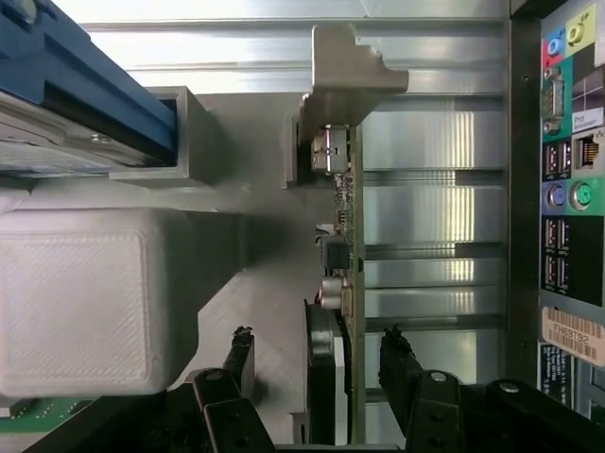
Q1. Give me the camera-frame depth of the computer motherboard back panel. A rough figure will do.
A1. The camera sees the computer motherboard back panel at a depth of 19 centimetres.

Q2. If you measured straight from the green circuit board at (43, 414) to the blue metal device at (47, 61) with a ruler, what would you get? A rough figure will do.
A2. The direct distance between the green circuit board at (43, 414) and the blue metal device at (47, 61) works out to 17 centimetres.

